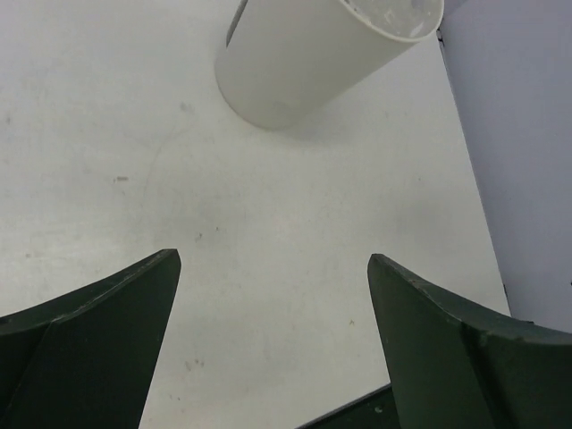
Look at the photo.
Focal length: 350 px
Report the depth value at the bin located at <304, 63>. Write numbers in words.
three hundred sixty-three millimetres
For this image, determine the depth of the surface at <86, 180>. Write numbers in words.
three hundred ninety-seven millimetres
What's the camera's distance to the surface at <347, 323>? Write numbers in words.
five hundred twenty-eight millimetres
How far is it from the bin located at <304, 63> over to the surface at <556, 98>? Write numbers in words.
six hundred seven millimetres
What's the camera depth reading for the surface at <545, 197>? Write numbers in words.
seven hundred eleven millimetres
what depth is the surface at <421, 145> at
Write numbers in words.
seven hundred five millimetres
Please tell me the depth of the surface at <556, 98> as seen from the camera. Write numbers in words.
six hundred eighty millimetres
